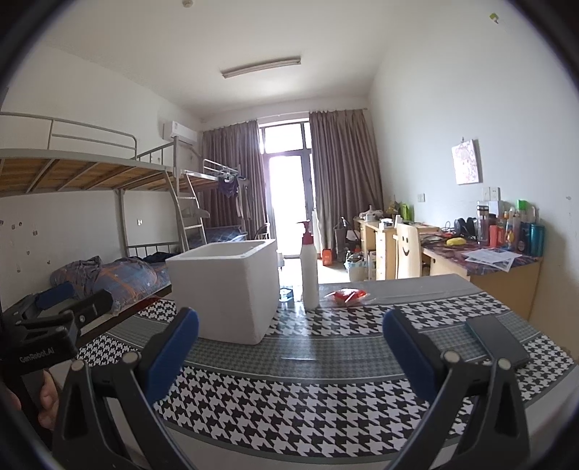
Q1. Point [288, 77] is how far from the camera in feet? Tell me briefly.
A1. The range from the camera to point [288, 77] is 9.1 ft.

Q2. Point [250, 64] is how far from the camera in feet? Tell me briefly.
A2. The range from the camera to point [250, 64] is 7.6 ft.

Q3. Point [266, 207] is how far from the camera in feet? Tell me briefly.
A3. The range from the camera to point [266, 207] is 13.1 ft.

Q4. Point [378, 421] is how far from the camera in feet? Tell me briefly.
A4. The range from the camera to point [378, 421] is 0.6 ft.

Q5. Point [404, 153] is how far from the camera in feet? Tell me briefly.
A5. The range from the camera to point [404, 153] is 7.5 ft.

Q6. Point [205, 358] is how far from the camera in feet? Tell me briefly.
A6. The range from the camera to point [205, 358] is 1.0 ft.

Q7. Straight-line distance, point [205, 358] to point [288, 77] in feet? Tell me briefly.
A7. Between point [205, 358] and point [288, 77], the distance is 12.4 ft.

